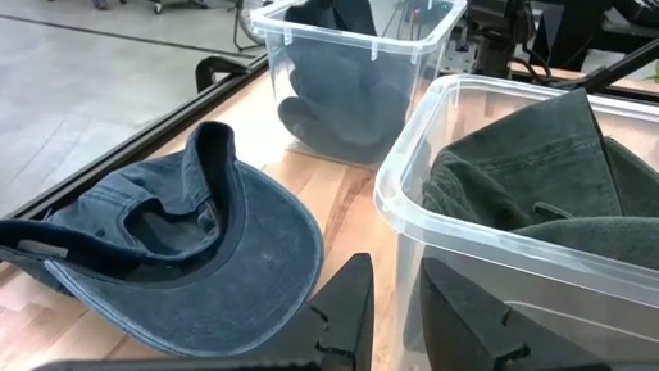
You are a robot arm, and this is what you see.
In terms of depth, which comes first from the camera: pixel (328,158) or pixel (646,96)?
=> pixel (328,158)
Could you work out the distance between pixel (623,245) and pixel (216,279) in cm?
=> 25 centimetres
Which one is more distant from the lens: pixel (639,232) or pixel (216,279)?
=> pixel (216,279)
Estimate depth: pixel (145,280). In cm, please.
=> 32 centimetres
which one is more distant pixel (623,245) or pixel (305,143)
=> pixel (305,143)
